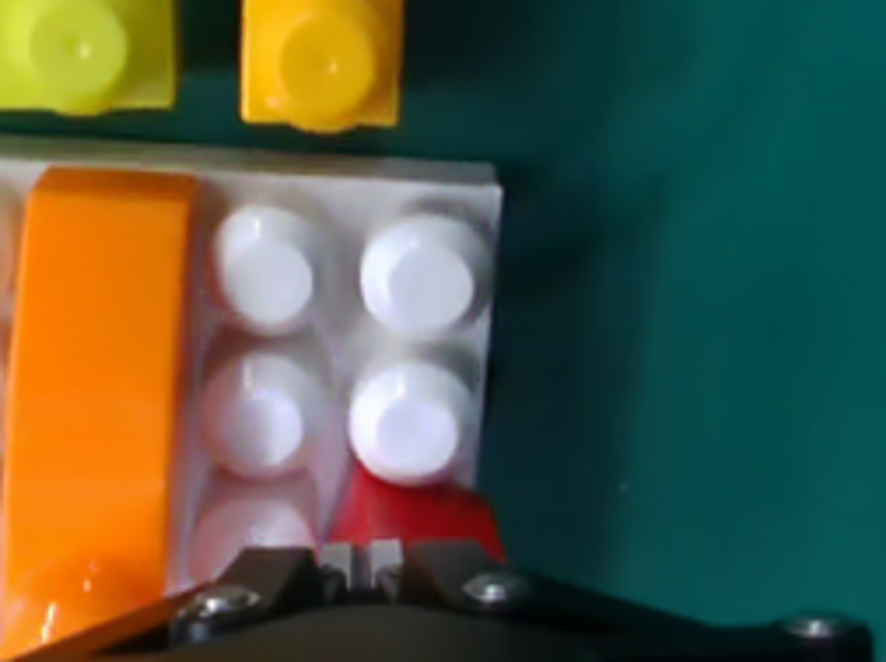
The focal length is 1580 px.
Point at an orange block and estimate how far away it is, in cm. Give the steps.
Position in the image: (96, 376)
Opposite edges: (7, 410), (178, 421)
Size in pixels = √((178 - 7)² + (421 - 410)²) = 171 px
Real size ≈ 3.3 cm
Distance = focal length × real size / size in pixels = 1580 × 3.3 / 171 = 30.5 cm
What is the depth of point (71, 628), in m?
0.30
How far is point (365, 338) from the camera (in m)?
0.33
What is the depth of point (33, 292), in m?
0.31
